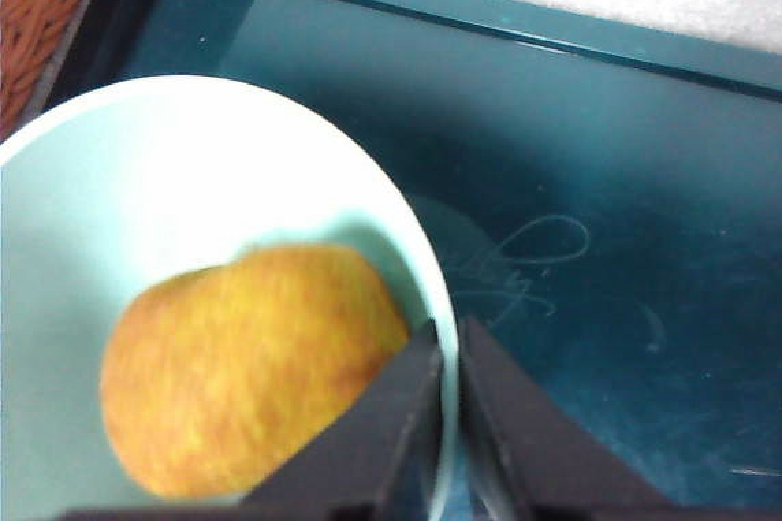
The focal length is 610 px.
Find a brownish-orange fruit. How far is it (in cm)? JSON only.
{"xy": [235, 360], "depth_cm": 11.8}
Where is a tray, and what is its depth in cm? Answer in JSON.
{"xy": [645, 203], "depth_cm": 16.1}
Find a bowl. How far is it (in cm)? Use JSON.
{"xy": [146, 179], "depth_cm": 14.2}
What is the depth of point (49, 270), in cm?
14.3
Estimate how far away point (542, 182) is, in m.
0.17
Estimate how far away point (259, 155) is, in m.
0.14
